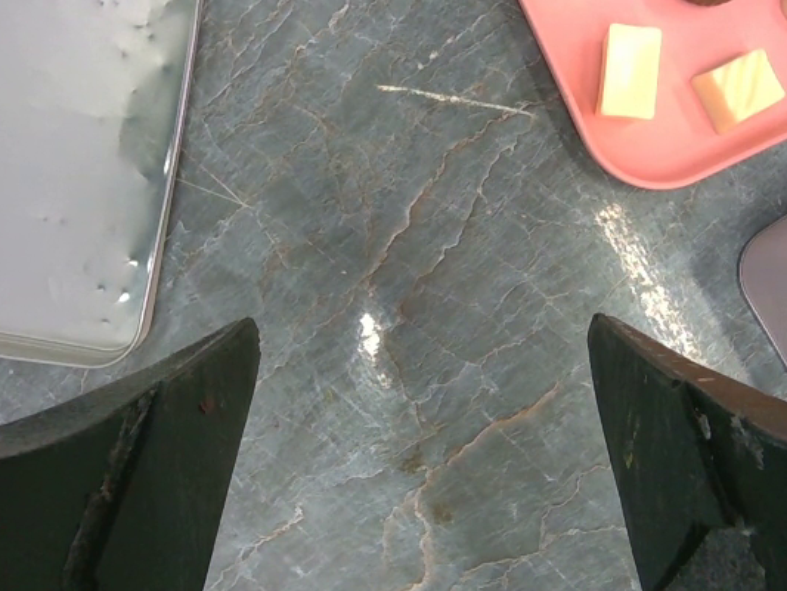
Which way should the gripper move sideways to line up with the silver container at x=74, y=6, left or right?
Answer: left
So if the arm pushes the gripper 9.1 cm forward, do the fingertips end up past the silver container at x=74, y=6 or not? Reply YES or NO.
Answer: NO.
